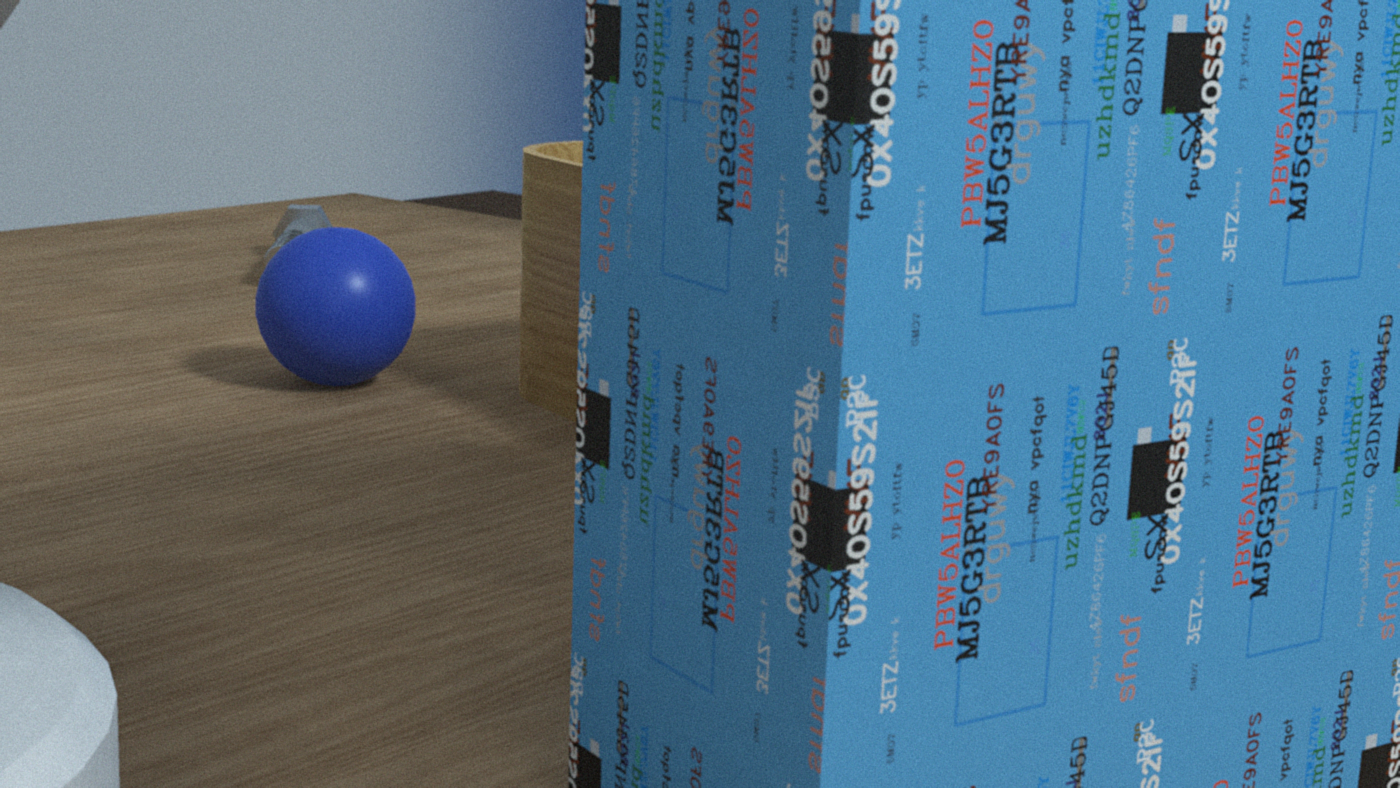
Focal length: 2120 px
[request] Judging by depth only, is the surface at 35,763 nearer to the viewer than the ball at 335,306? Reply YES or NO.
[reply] YES
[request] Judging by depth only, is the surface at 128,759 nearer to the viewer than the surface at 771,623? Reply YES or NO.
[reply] NO
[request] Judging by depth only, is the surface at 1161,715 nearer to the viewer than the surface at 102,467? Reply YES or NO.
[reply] YES
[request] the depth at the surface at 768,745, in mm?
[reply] 269
